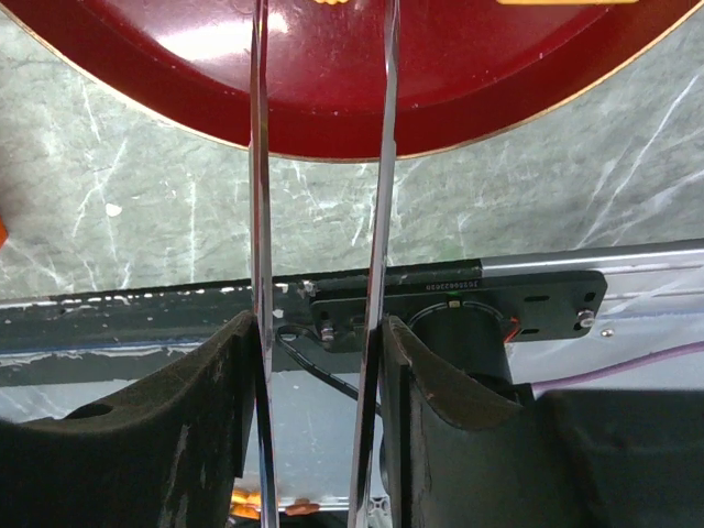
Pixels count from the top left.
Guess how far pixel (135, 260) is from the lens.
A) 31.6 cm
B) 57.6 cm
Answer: A
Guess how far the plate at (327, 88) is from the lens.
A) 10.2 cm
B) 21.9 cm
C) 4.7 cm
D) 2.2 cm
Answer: B
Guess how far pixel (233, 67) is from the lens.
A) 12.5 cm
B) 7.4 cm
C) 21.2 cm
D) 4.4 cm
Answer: C
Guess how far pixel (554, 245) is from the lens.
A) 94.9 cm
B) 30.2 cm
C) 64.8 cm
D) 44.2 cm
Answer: B
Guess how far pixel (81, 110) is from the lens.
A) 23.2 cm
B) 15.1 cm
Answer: A
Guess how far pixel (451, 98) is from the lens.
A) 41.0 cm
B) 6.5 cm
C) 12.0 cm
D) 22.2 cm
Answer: D
